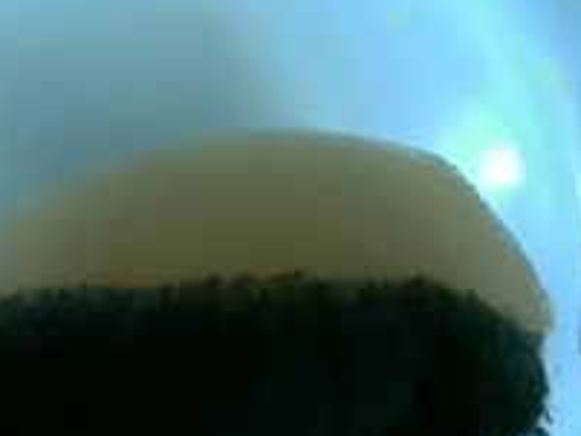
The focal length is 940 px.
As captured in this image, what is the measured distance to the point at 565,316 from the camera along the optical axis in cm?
17.5

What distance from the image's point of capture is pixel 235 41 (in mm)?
127

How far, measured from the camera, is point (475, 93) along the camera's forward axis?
0.149m

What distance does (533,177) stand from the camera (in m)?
0.160

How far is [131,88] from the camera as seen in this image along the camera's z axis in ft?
0.396

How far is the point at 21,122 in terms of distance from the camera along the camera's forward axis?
0.114 metres
